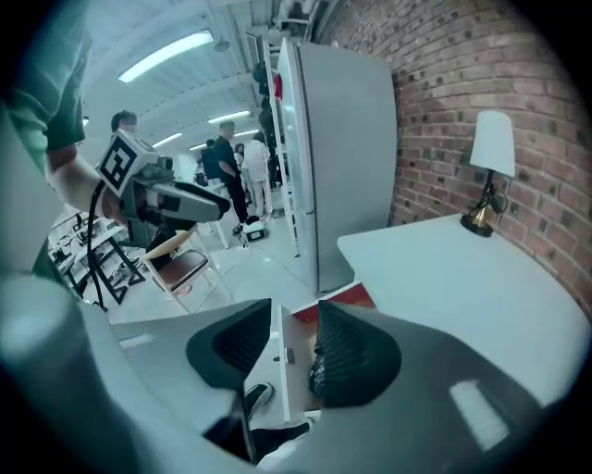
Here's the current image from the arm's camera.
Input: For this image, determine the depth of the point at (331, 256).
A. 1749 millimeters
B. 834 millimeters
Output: B
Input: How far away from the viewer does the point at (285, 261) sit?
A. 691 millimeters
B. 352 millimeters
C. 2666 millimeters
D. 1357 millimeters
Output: D
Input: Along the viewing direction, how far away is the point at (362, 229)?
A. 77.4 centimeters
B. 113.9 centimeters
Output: A
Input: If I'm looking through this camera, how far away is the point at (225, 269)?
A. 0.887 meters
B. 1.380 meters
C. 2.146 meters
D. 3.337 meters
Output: B
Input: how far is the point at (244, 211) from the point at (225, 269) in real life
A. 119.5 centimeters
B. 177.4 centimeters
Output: A
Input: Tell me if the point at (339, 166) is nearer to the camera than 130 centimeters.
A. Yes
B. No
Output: A
